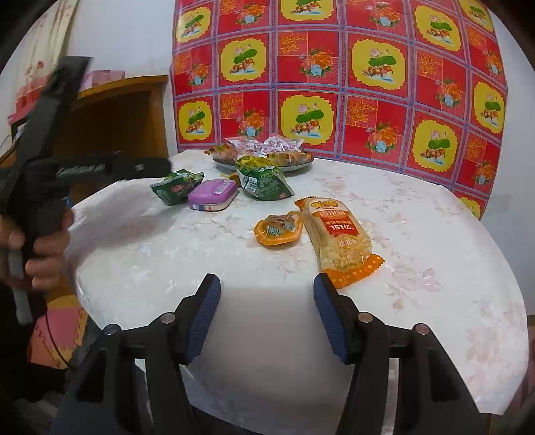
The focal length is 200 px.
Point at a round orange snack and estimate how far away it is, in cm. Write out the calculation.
Pixel: (278, 229)
Edges: (254, 233), (303, 225)
Apparent span = √((303 − 254)² + (233 − 225)²) = 50 px
Real span ≈ 3.9 cm
Distance from the camera = focal length × real span ÷ apparent span = 200 × 3.9 ÷ 50 = 15.6 cm
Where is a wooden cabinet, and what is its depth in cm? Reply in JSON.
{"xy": [120, 117], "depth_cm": 48.8}
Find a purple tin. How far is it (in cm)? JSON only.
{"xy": [212, 194], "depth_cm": 20.7}
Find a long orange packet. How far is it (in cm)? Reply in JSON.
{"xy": [338, 241], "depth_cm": 13.4}
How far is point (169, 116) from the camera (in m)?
0.493
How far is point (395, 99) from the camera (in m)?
0.297
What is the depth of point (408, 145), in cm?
33.5
